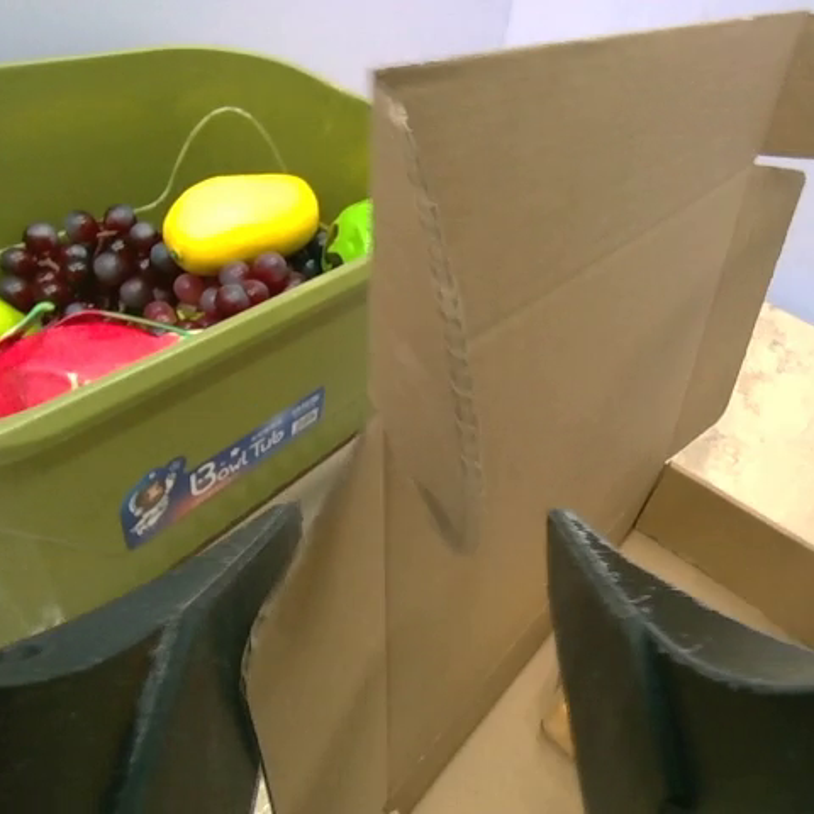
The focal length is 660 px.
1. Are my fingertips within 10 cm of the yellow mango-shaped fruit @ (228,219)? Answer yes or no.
no
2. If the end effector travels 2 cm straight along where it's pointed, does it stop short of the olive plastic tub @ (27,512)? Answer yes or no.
yes
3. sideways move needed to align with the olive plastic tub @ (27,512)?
left by 14.2 cm
